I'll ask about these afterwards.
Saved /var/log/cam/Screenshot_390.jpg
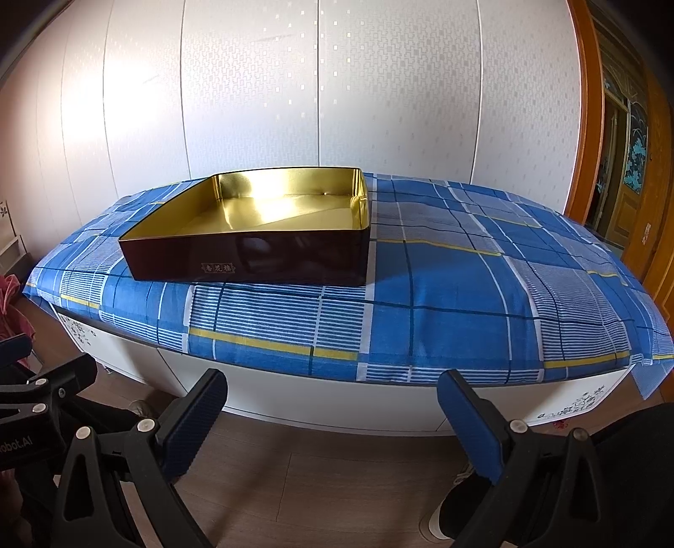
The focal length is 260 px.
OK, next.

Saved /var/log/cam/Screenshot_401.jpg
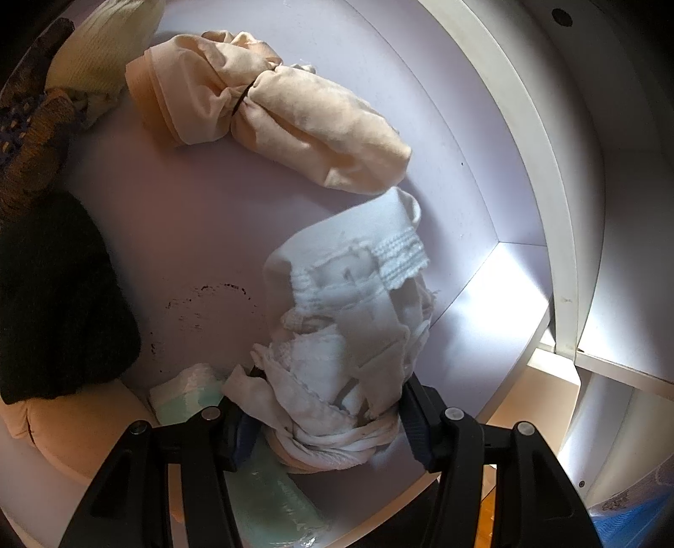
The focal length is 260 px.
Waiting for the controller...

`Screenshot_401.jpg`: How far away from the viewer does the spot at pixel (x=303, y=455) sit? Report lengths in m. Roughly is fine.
0.08 meters

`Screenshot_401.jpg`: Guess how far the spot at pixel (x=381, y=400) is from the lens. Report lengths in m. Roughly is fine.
0.08 meters

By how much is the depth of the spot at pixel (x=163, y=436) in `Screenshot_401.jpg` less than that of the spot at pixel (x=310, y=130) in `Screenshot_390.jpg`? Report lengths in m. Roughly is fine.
0.47 meters

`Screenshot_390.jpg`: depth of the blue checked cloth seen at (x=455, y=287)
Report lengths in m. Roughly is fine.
0.21 meters

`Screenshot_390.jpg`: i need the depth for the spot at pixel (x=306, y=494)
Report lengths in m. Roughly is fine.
0.38 meters

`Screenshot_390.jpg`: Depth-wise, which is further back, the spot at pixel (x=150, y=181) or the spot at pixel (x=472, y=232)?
The spot at pixel (x=150, y=181)

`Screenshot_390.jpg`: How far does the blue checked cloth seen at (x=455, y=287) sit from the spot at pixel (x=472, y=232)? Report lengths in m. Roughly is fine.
0.14 meters

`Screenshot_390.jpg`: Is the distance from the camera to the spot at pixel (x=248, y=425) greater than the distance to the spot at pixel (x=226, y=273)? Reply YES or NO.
YES

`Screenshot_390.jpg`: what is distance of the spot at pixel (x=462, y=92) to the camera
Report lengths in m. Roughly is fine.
0.41 meters

